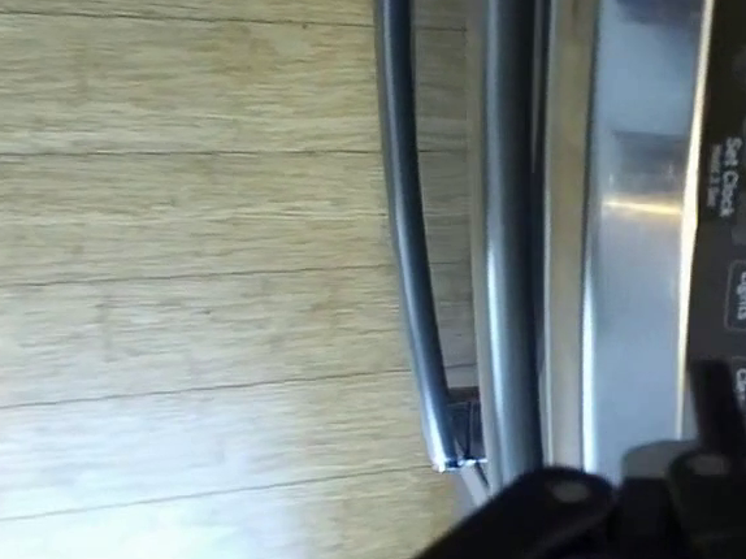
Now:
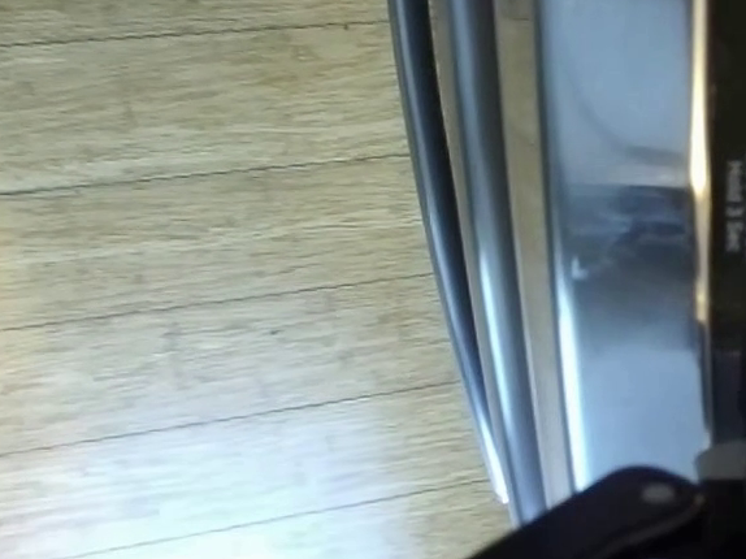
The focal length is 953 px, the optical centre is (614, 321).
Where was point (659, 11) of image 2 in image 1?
[677, 40]
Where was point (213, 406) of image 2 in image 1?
[140, 379]
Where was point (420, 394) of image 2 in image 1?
[346, 381]
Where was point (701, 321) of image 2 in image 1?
[685, 255]
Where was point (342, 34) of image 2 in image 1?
[299, 32]
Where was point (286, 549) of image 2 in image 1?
[200, 526]
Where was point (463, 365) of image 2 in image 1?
[413, 341]
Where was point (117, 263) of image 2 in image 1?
[57, 232]
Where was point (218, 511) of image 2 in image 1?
[135, 484]
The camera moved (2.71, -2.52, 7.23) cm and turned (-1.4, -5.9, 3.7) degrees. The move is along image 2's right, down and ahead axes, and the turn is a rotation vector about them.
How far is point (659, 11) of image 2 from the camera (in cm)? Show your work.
In image 1: (677, 40)
Lens distortion: small
Corrected for the turn = (677, 40) rotated by (1.4, 5.9, -3.7) degrees = (758, 4)
Disparity in x = 758 - 659 = 99 px
Pixels from centre = 758 - 614 = 144 px
Depth = (focal length * move right - pixels from centre * move ahead) / disparity = (953 * 2.71 - 144 * 7.23) / 99 = (2582.63 - 1041.12) / 99 = 1541.51 / 99 = 15.6 cm
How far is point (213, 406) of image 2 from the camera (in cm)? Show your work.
In image 1: (140, 379)
Lens distortion: small
Corrected for the turn = (140, 379) rotated by (1.4, 5.9, -3.7) degrees = (261, 380)
Disparity in x = 261 - 213 = 48 px
Pixels from centre = 261 - 614 = -353 px
Depth = (focal length * move right - pixels from centre * move ahead) / disparity = (953 * 2.71 - (-353) * 7.23) / 48 = (2582.63 - (-2552.19)) / 48 = 5134.82 / 48 = 107.0 cm
